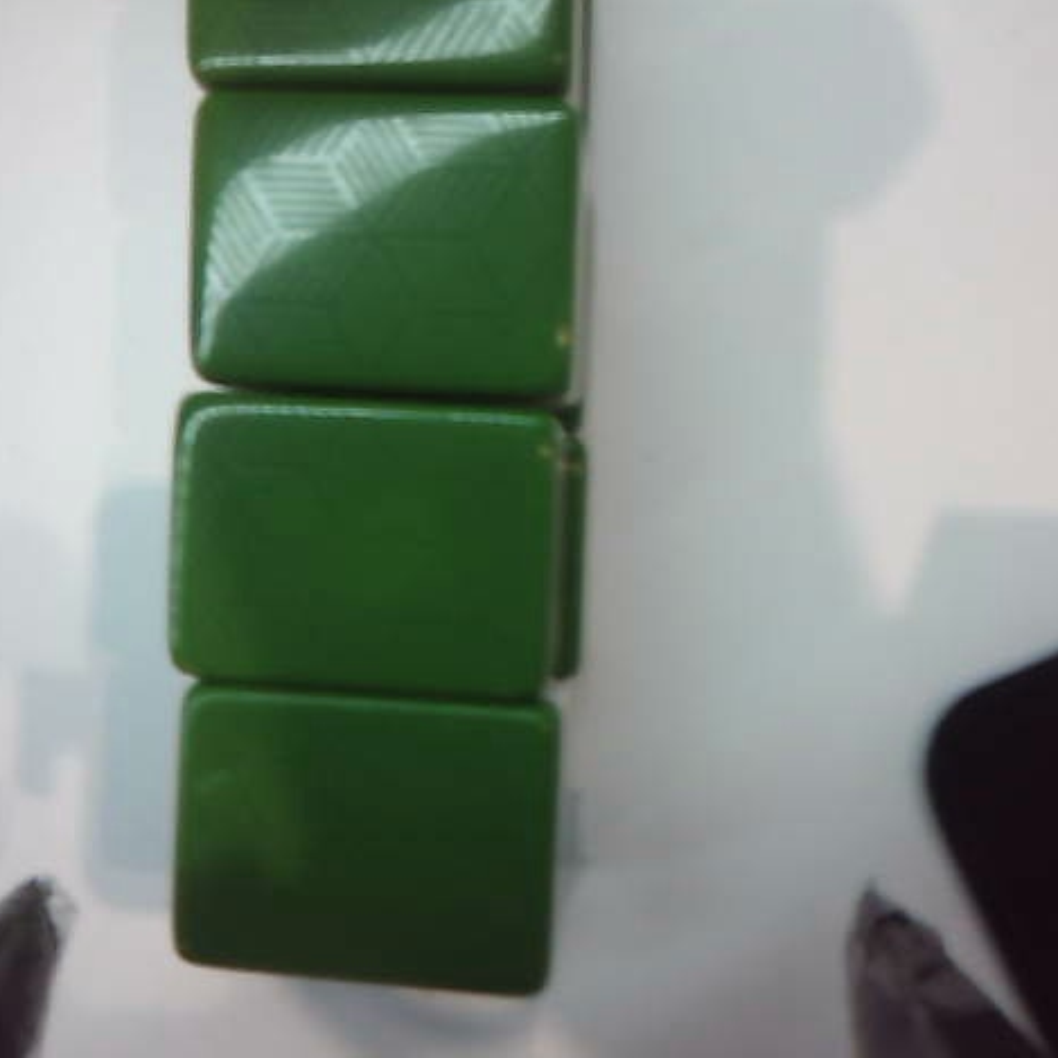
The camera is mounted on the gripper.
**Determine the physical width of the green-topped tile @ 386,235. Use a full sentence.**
A gripper closing on the green-topped tile @ 386,235 needs an opening of about 4.2 centimeters.

